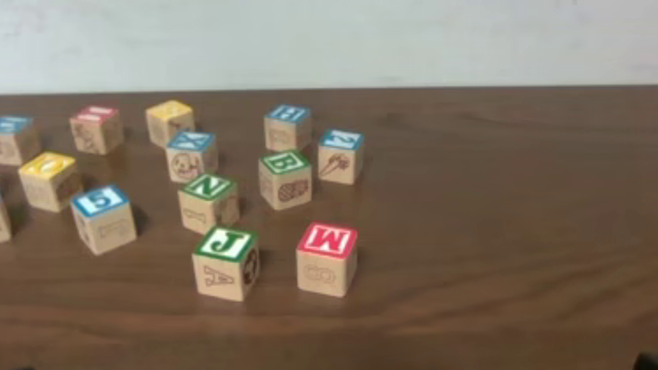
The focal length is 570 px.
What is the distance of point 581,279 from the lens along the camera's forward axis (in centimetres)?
35.6

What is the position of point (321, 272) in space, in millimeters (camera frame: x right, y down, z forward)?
(-5, 51, 335)

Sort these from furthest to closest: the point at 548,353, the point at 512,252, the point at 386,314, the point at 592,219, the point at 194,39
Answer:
1. the point at 194,39
2. the point at 592,219
3. the point at 512,252
4. the point at 386,314
5. the point at 548,353

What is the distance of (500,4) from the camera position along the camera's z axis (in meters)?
0.589

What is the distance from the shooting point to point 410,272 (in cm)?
36.0

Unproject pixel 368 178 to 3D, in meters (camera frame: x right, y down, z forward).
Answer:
(0.032, -0.005, 0.458)

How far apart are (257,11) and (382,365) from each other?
1.309 feet

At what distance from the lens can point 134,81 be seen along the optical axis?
0.601m

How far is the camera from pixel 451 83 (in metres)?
0.628

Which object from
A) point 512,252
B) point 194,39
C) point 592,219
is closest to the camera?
point 512,252

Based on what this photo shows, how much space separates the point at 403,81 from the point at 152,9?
0.269 metres

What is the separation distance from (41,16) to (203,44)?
15.8 centimetres

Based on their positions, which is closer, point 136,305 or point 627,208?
point 136,305

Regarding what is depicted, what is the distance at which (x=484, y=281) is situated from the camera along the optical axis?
0.353 meters

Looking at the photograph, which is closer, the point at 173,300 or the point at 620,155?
the point at 173,300

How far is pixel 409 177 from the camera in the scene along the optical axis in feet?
1.514

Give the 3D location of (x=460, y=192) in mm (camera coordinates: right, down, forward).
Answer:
(101, 6, 441)

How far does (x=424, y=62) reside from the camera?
615mm

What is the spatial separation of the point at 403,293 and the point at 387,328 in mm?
31

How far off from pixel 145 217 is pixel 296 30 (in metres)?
0.273

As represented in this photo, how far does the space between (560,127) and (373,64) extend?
19.9 cm

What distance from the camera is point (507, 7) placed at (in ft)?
1.941
